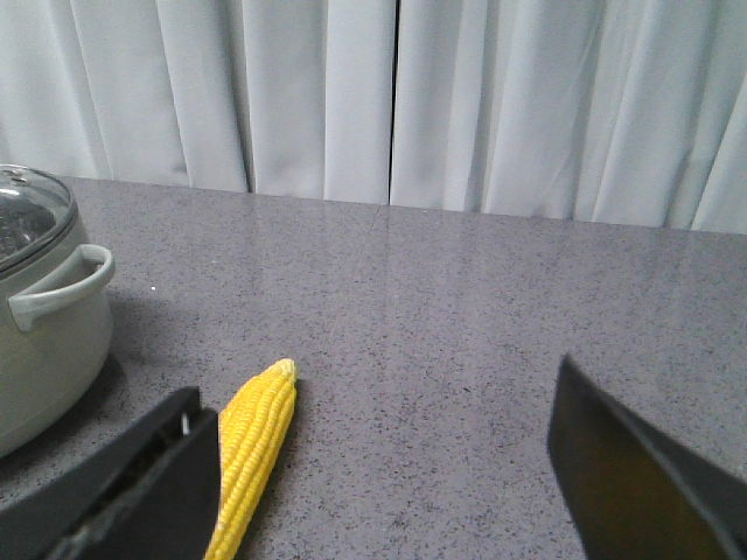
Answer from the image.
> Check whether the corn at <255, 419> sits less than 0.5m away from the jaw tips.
yes
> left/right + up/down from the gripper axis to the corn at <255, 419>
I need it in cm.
Go 7.7cm left and 14.8cm down.
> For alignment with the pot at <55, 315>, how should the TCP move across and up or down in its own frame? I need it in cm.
Move the gripper 20.5cm left and 8.8cm down.
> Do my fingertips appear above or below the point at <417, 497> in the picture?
In the picture, the fingertips are above the point at <417, 497>.
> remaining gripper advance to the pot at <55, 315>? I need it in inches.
About 9.3in along the axis.
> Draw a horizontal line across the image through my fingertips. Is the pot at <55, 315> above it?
Yes.
